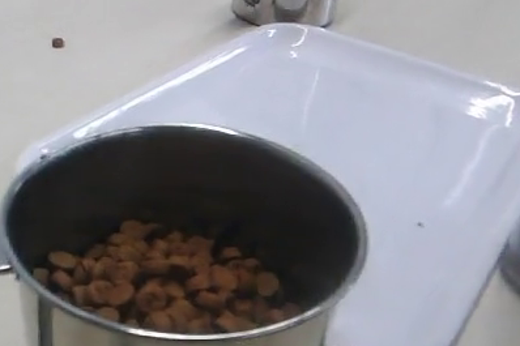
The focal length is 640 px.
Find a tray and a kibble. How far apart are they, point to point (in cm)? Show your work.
Tray: at (438, 148), depth ≈ 32.9 cm
Kibble: at (153, 276), depth ≈ 17.1 cm
Difference across the image ≈ 14.7 cm
Depth difference = 32.9 − 17.1 = 15.8 cm
Total distance = √(difference across the image² + depth difference²) = √(14.7² + 15.8²) = 21.6 cm
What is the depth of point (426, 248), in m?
0.265
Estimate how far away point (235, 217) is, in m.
0.183
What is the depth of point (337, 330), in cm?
22.3
